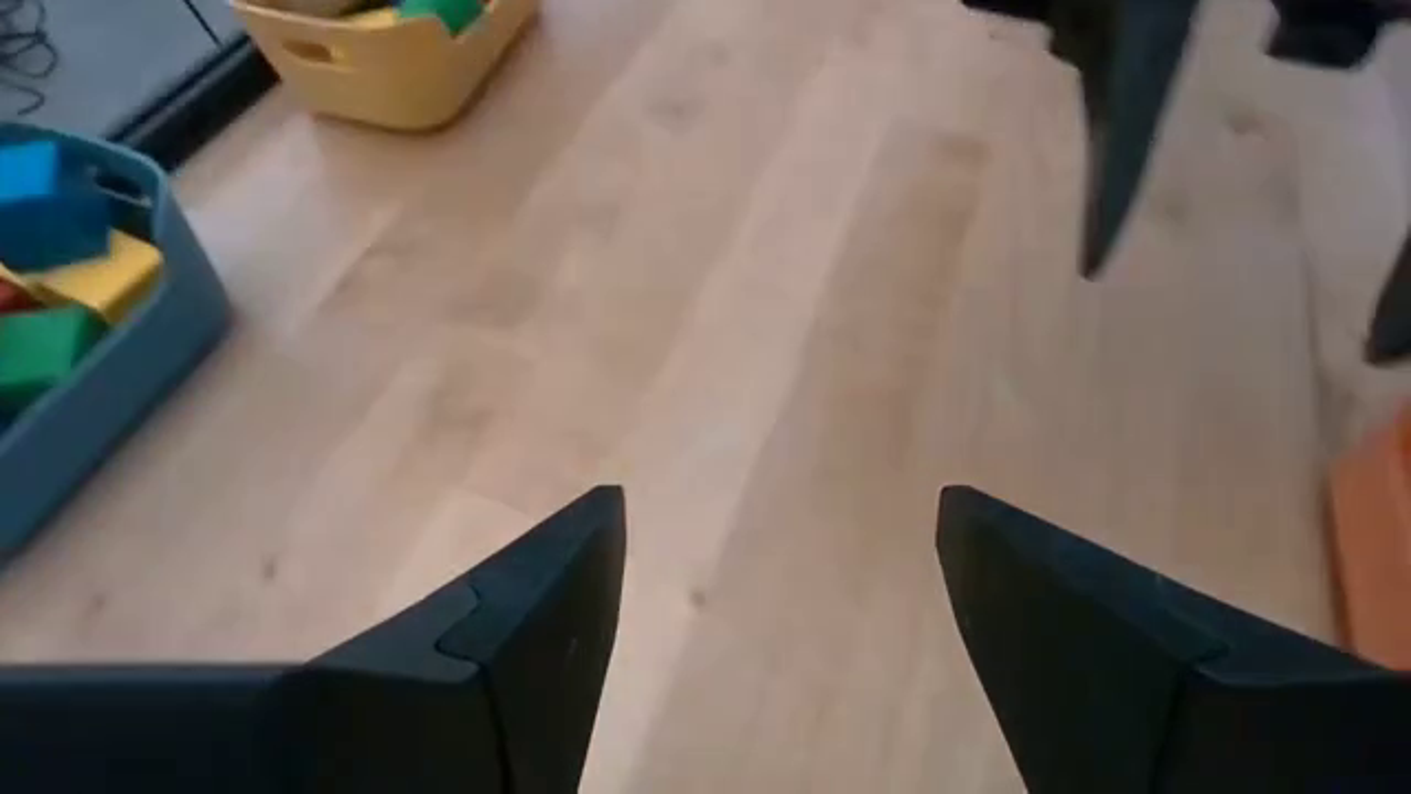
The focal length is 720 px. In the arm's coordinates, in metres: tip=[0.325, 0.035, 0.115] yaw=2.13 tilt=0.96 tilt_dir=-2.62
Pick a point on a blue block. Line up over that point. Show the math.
Blue block: pixel (56, 223)
Spot straight below the gripper: (726, 706)
Error right in the picture ≈ -0.227 m
Error up in the picture ≈ 0.137 m
Picture right, in the arm's axes = (cos(yaw), sin(yaw)) = (cos(2.13), sin(2.13)) = (-0.531, 0.848)
Picture up, in the arm's axes = (-sin(yaw), cos(yaw)) = (-0.848, -0.531)
Move = error right × picture right + error up × picture up = -0.227 × (-0.531, 0.848) + 0.137 × (-0.848, -0.531) = (0.004, -0.265) m
New position = tip + move = (0.325, 0.035) + (0.004, -0.265) = (0.329, -0.230) m
Distance to move = √(0.004² + (-0.265)²) = 0.265 m
Lined up before moving (within 0.02 m)? 0.265 ≥ 0.02, so no
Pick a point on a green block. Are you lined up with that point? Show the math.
Green block: pixel (47, 338)
Spot straight below the gripper: (726, 706)
Error right in the picture ≈ -0.222 m
Error up in the picture ≈ 0.101 m
Picture right, in the arm's axes = (cos(yaw), sin(yaw)) = (cos(2.13), sin(2.13)) = (-0.531, 0.848)
Picture up, in the arm's axes = (-sin(yaw), cos(yaw)) = (-0.848, -0.531)
Move = error right × picture right + error up × picture up = -0.222 × (-0.531, 0.848) + 0.101 × (-0.848, -0.531) = (0.032, -0.242) m
New position = tip + move = (0.325, 0.035) + (0.032, -0.242) = (0.357, -0.207) m
Distance to move = √(0.032² + (-0.242)²) = 0.244 m
Lined up (within 0.02 m)? 0.244 ≥ 0.02, so no
